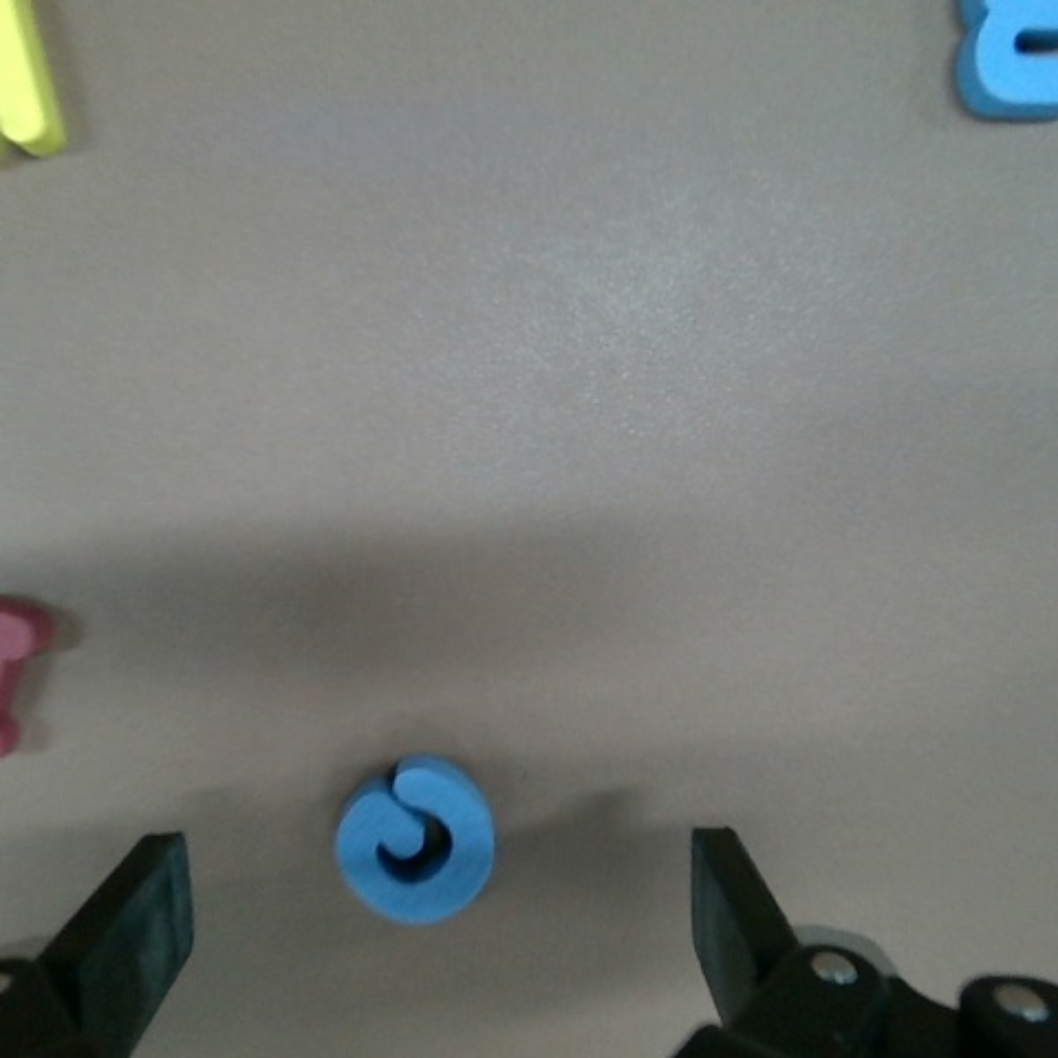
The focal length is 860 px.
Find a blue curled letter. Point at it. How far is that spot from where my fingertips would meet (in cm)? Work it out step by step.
Where the fingertips would meet: pixel (442, 843), depth: about 16.4 cm
Blue curled letter: pixel (415, 838), depth: about 17.3 cm
Ahead = object depth - fingertip depth = 17.3 - 16.4 = 0.9 cm
Right of the fingertips: about -0.6 cm
Down from the fingertips: about 0.3 cm
Total distance = sqrt(ahead^2 + right^2 + down^2) = sqrt(0.9^2 + (-0.6)^2 + 0.3^2) = 1.1 cm
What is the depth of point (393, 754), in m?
0.18
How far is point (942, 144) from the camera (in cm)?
17.3
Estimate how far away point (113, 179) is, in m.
0.17
